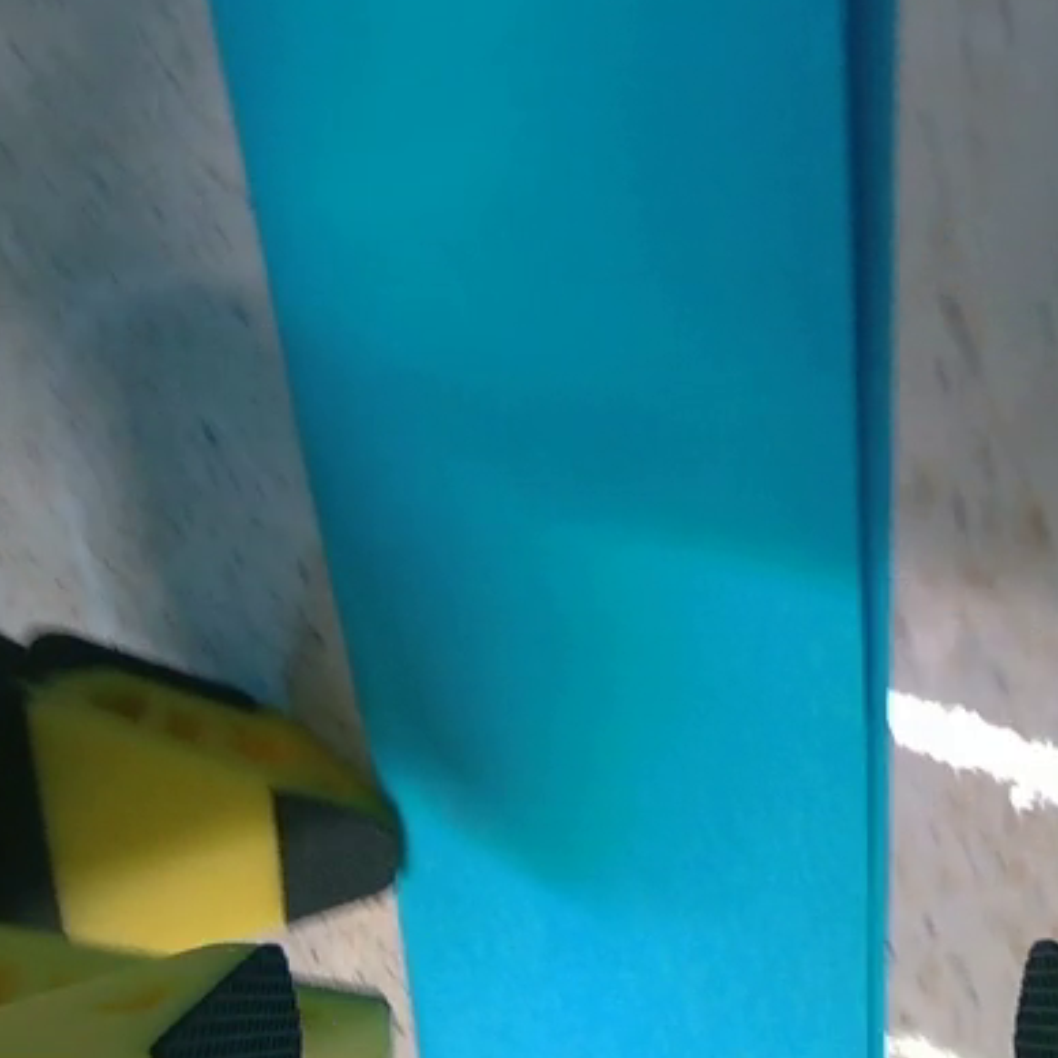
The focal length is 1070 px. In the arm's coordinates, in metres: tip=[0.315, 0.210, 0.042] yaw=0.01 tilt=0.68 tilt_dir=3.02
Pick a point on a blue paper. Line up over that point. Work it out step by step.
Blue paper: at (573, 194)
Spot straight below the gripper: (853, 820)
Error right in the image ≈ -0.037 m
Error up in the image ≈ 0.064 m
Image right, in the arm's axes = (cos(yaw), sin(yaw)) = (cos(0.01), sin(0.01)) = (1.000, 0.010)
Image up, in the arm's axes = (-sin(yaw), cos(yaw)) = (-0.010, 1.000)
Move = error right × image right + error up × image up = -0.037 × (1.000, 0.010) + 0.064 × (-0.010, 1.000) = (-0.038, 0.064) m
New position = tip + move = (0.315, 0.210) + (-0.038, 0.064) = (0.277, 0.274) m
Distance to move = √((-0.038)² + 0.064²) = 0.074 m
Lined up already (within 0.02 m)? 0.074 ≥ 0.02, so no
